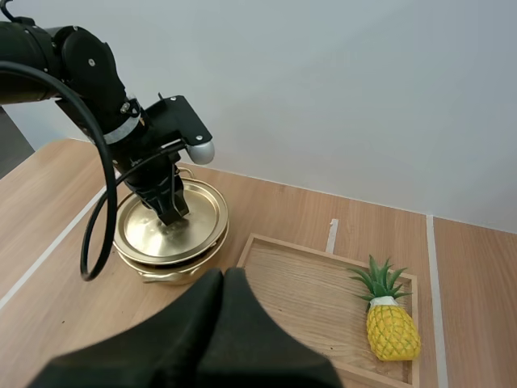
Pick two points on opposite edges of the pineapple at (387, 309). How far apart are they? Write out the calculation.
Physical size ≈ 11.9 cm
Edge pixels: (376, 264), (401, 360)
Size in pixels = sqrt((401 - 376)^2 + (360 - 264)^2) = 99 px
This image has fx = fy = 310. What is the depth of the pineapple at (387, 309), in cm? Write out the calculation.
Depth = focal length * physical size / size in pixels = 310 * 11.9 / 99 = 37.3 cm
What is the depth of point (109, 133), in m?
0.31
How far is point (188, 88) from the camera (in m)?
0.52
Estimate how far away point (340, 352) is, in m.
0.40
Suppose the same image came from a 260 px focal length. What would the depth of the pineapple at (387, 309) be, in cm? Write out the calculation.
Depth = focal length * physical size / size in pixels = 260 * 11.9 / 99 = 31.3 cm
